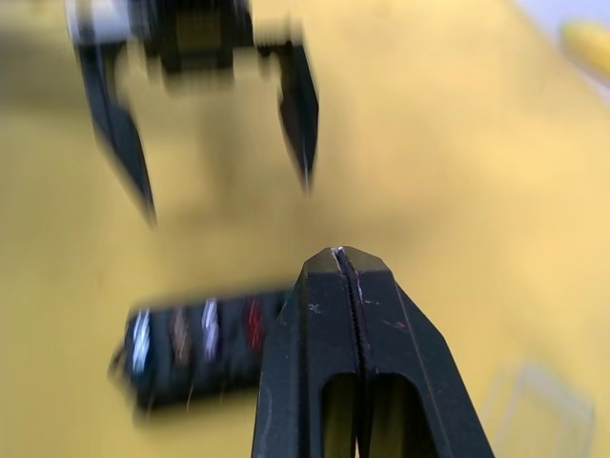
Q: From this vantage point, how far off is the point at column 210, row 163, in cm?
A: Close to 24.2 cm.
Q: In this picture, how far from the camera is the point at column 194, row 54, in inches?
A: 7.2 in from the camera.
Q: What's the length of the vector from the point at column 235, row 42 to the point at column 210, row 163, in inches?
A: Straight line: 3.2 in.
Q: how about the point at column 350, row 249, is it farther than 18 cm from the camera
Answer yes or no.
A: no
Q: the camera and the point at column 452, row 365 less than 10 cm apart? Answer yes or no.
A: yes
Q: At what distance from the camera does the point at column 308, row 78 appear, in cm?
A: Somewhere near 19.0 cm.
